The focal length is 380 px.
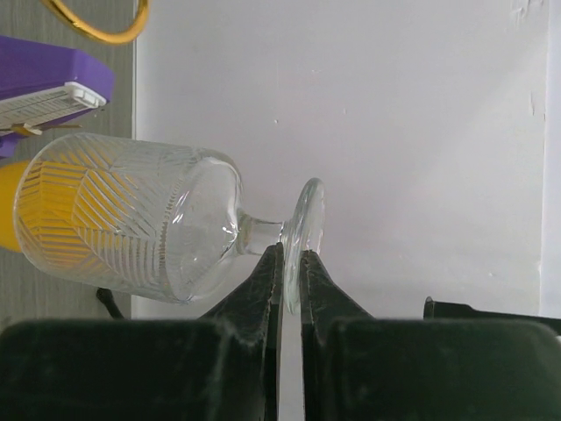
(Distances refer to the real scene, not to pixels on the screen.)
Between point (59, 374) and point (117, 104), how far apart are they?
2.032 ft

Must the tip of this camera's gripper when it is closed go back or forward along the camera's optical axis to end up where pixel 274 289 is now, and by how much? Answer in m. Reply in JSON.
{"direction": "back", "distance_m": 0.051}

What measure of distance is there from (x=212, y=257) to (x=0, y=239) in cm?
24.9

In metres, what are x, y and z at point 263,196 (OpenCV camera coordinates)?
(-0.025, -0.021, 0.567)

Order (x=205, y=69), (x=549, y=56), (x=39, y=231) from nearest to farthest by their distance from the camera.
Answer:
(x=39, y=231), (x=549, y=56), (x=205, y=69)

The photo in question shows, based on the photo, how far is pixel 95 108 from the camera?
304 millimetres

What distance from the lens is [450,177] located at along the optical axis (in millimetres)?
480

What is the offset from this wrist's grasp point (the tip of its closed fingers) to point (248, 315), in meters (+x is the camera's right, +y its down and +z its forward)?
(-0.012, 0.005, -0.068)

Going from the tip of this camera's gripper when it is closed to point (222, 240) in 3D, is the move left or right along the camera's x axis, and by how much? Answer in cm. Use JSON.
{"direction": "left", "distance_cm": 2.8}

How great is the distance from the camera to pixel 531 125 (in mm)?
448

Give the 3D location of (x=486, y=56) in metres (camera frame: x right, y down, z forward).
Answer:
(0.261, -0.194, 0.463)

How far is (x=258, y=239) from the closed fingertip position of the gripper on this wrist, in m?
0.016

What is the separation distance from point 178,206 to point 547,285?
48.5 cm

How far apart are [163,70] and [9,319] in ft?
1.344

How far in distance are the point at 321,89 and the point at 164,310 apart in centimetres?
42.4

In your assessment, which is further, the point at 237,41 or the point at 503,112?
the point at 237,41

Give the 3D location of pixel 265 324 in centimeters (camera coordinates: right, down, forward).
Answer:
(-0.3, 2.2, 7.2)

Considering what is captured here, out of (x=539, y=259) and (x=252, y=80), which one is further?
(x=252, y=80)

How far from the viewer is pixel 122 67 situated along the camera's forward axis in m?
0.588

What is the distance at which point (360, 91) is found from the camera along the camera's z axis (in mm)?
516

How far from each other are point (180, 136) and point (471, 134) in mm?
427

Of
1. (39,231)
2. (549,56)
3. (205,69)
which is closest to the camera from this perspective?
(39,231)

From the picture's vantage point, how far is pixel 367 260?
1.694 ft

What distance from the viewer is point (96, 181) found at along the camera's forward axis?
0.480 feet

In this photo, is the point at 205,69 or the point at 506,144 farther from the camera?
the point at 205,69

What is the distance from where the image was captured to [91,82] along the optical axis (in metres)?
0.290

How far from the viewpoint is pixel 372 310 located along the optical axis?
0.514m
